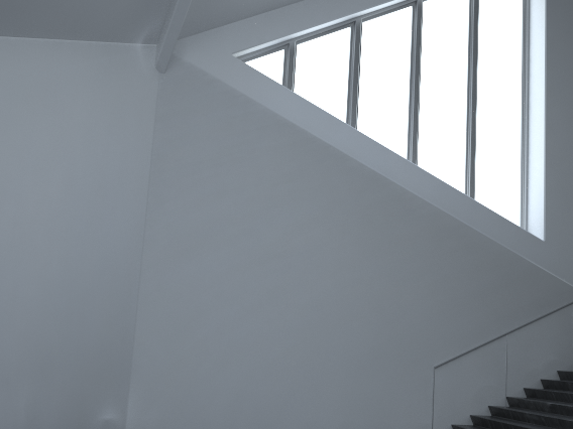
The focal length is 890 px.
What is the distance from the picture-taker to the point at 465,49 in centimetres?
1729

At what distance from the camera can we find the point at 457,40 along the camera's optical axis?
17237 millimetres

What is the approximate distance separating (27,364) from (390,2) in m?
9.12

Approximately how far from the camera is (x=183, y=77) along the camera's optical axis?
14.2 meters

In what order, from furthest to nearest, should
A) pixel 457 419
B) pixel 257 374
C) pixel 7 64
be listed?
pixel 457 419, pixel 257 374, pixel 7 64

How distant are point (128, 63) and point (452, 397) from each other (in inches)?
308

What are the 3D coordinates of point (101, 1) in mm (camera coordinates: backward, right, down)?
(-12014, -2509, -2892)

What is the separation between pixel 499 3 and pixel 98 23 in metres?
8.91

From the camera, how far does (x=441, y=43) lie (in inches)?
672

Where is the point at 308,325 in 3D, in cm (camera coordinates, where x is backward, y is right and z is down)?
(-1459, 35, 180)

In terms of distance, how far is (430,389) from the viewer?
50.4 ft

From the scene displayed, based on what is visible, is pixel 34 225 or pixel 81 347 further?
pixel 81 347

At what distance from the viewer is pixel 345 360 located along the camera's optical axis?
582 inches

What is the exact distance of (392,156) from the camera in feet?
51.2

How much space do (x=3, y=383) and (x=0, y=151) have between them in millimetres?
2803

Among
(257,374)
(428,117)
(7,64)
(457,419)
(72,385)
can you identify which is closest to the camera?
(7,64)

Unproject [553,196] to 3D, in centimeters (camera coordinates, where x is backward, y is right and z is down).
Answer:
(-1693, 505, -34)

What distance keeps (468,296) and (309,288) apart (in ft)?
10.2

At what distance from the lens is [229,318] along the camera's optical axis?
1406 cm

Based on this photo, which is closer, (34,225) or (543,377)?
(34,225)

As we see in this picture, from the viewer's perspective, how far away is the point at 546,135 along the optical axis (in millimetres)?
17056

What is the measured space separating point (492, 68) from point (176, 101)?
22.3ft

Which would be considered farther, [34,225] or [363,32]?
[363,32]
